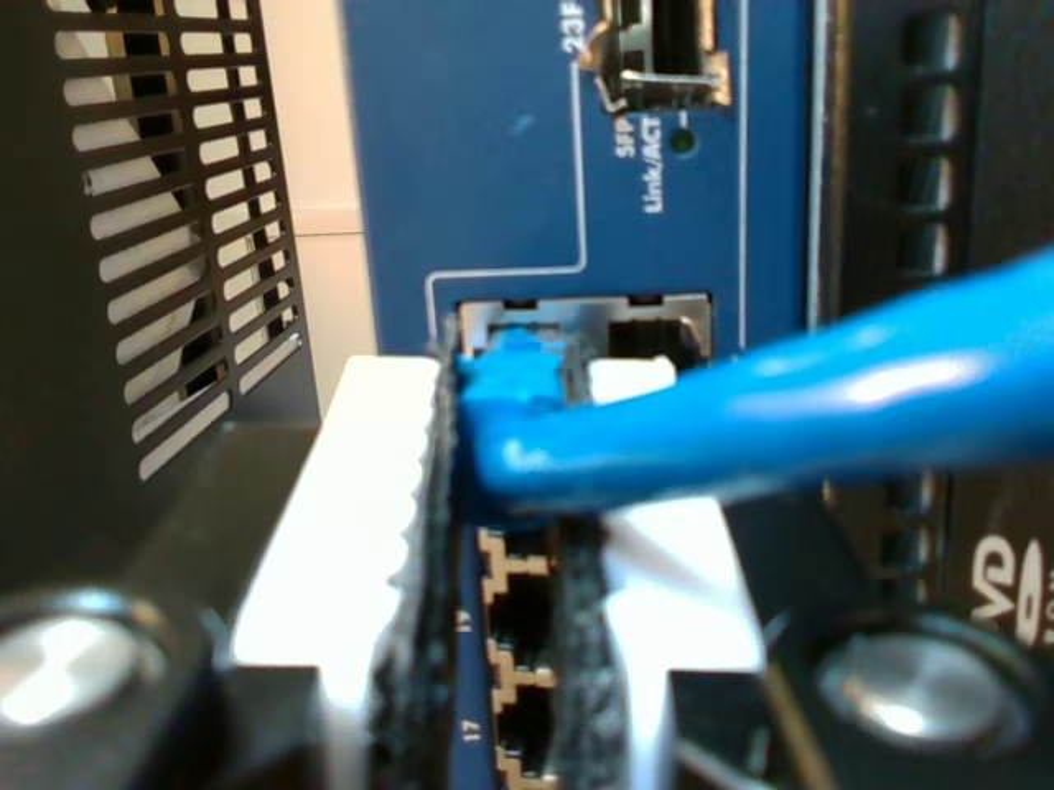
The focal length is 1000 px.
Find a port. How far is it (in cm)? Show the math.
Pixel: (652, 53)
Edge pixels: (581, 58), (719, 50)
Span in the image = √((719 − 581)² + (58 − 50)²) = 138 px
True span ≈ 1.3 cm
Depth = focal length × true span ÷ span in the image = 1000 × 1.3 ÷ 138 = 9.4 cm
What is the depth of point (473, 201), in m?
0.099
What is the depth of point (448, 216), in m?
0.100
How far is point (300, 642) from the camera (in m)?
0.066
